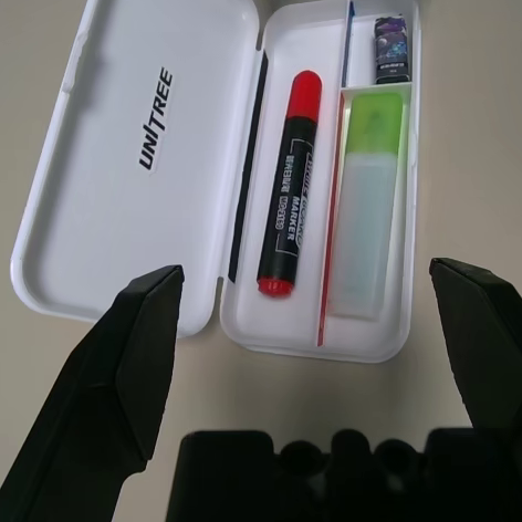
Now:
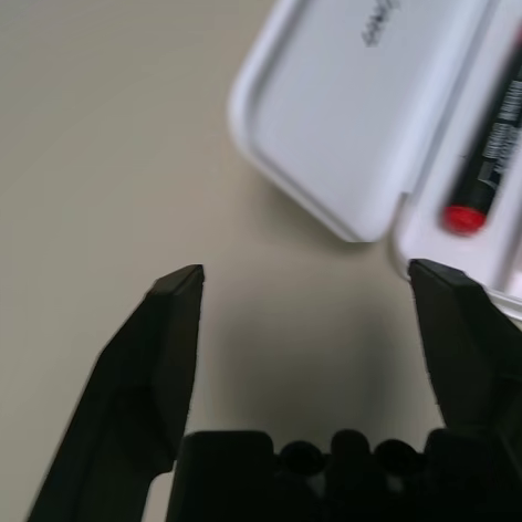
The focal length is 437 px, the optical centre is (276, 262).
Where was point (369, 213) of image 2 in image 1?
[195, 305]
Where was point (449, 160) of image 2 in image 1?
[256, 236]
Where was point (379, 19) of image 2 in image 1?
[154, 143]
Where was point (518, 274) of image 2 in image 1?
[328, 321]
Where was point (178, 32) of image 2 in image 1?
[17, 171]
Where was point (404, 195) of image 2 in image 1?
[220, 279]
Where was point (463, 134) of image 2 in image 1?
[262, 209]
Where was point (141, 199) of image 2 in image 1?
[14, 336]
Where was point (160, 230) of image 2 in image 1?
[37, 360]
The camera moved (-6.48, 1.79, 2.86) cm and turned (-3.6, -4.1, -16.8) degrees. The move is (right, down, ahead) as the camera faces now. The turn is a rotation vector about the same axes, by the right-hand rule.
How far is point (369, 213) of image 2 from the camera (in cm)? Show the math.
Same point in image 1: (195, 305)
Lens distortion: small
With the camera's turn undone = (195, 305) rotated by (3.6, 4.1, 16.8) degrees = (222, 257)
Disparity in x = 222 - 369 = -147 px
Pixels from centre = 222 - 276 = -54 px
Depth = (focal length * move right - pixels from centre * move ahead) / disparity = (437 * (-6.48) - (-54) * 2.86) / (-147) = (-2831.76 - (-154.44)) / (-147) = -2677.32 / (-147) = 18.2 cm
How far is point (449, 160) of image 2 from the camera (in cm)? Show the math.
Same point in image 1: (256, 236)
Lens distortion: small
With the camera's turn undone = (256, 236) rotated by (3.6, 4.1, 16.8) degrees = (299, 209)
Disparity in x = 299 - 449 = -150 px
Pixels from centre = 299 - 276 = 23 px
Depth = (focal length * move right - pixels from centre * move ahead) / disparity = (437 * (-6.48) - 23 * 2.86) / (-150) = (-2831.76 - 65.78) / (-150) = -2897.54 / (-150) = 19.3 cm
